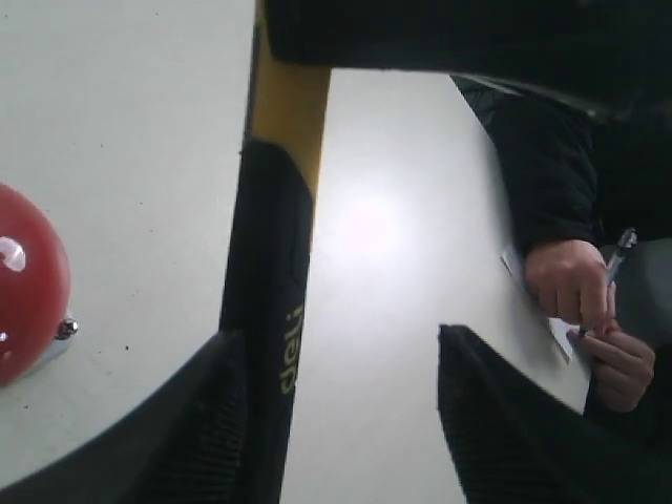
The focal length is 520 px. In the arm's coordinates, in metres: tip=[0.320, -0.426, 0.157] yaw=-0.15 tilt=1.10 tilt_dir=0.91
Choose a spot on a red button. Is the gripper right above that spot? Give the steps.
Red button: at (34, 259)
Spot straight below the gripper: (63, 446)
Offset right in the picture ≈ -0.045 m
Offset up in the picture ≈ 0.052 m
Picture right, in the arm's axes = (cos(yaw), sin(yaw)) = (cos(-0.15), sin(-0.15)) = (0.989, -0.149)
Picture up, in the arm's axes = (-sin(yaw), cos(yaw)) = (0.149, 0.989)
Move = offset right * picture right + offset up * picture up = -0.045 * (0.989, -0.149) + 0.052 * (0.149, 0.989) = (-0.037, 0.058) m
New position = tip + move = (0.320, -0.426) + (-0.037, 0.058) = (0.283, -0.368) m
Distance to move = sqrt((-0.037)^2 + 0.058^2) = 0.069 m
Lined up (within 0.02 m)? 0.069 >= 0.02, so no
